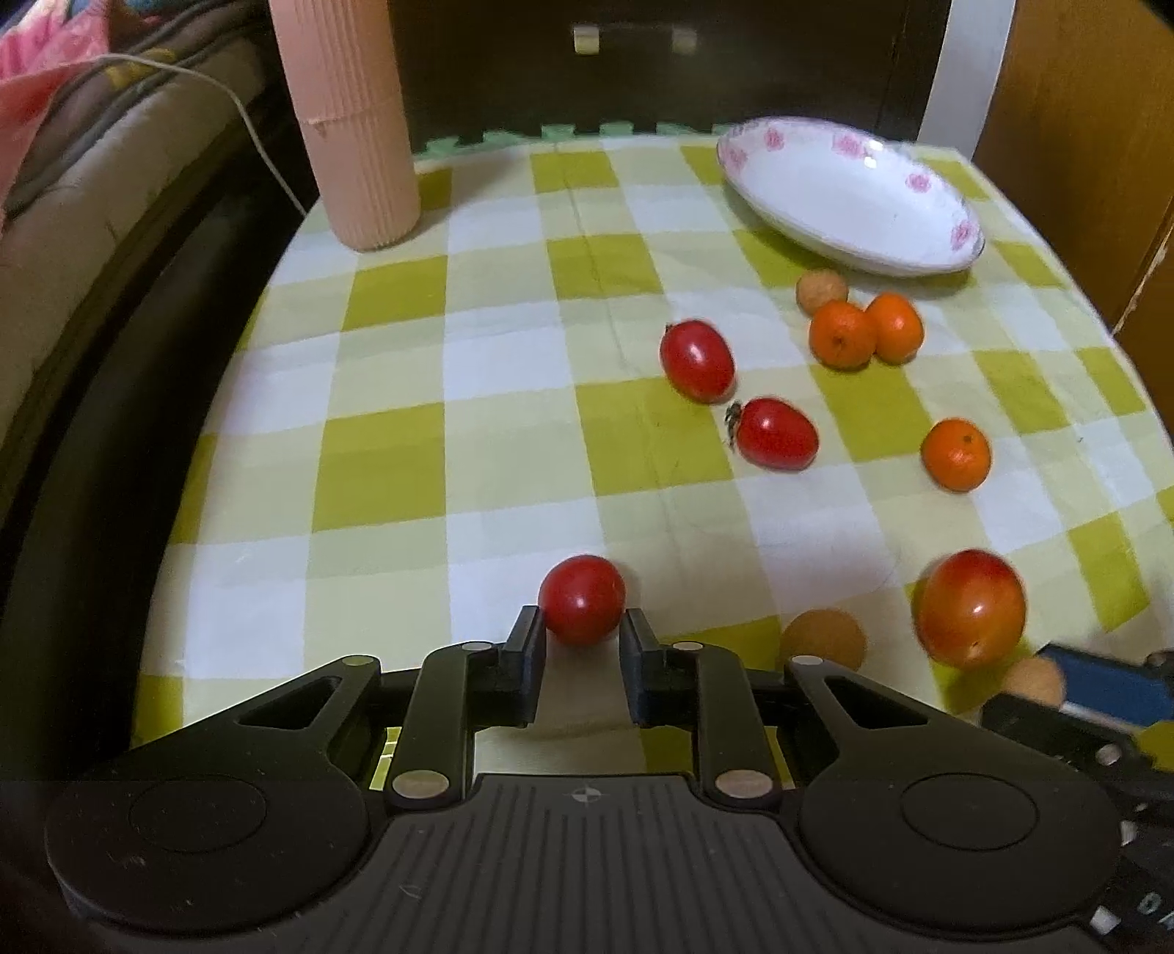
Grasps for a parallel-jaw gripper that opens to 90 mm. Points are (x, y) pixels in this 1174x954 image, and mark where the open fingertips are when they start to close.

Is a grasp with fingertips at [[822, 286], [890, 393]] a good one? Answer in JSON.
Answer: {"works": false, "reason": "blocked"}

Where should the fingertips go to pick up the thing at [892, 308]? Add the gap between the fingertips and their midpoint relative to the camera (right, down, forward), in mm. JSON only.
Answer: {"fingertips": [[788, 324], [926, 357]], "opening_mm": 81, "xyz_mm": [140, -79, 246]}

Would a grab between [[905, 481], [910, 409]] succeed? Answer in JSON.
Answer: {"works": false, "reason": "slips"}

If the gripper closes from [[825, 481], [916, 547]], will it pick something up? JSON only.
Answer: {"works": false, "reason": "misses"}

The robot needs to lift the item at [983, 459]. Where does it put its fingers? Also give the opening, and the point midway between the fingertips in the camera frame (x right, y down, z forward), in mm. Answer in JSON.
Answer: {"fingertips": [[936, 525], [952, 414]], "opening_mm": 70, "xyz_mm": [163, -14, 210]}

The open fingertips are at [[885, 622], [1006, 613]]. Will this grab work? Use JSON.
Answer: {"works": true}

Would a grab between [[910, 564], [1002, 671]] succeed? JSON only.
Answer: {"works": true}

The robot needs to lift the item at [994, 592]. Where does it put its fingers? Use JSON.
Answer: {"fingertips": [[915, 550], [985, 701]]}

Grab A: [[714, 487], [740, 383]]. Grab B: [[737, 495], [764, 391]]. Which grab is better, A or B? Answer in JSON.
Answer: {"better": "B", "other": "slips"}

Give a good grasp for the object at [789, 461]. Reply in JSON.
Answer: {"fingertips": [[697, 426], [835, 465]]}

